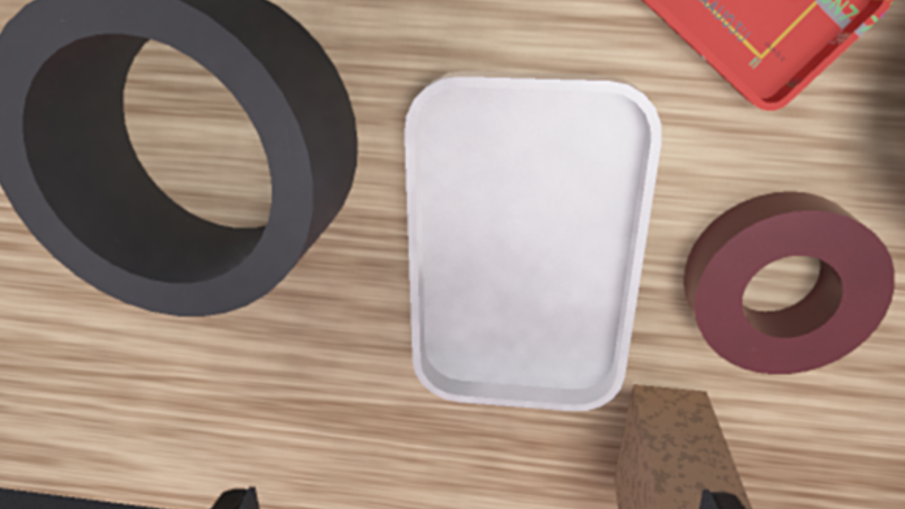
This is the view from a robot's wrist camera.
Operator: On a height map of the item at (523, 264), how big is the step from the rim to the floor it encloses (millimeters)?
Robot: 10 mm.
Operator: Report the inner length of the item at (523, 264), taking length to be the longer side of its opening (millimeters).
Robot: 123 mm.
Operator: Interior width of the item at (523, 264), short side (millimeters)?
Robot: 77 mm.
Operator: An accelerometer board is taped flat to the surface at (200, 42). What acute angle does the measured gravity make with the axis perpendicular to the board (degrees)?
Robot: 0°.
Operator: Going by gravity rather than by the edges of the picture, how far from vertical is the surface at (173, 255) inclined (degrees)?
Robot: 0°.
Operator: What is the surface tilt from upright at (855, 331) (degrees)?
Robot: 90°.
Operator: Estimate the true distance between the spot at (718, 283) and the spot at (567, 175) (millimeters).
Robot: 64 mm.
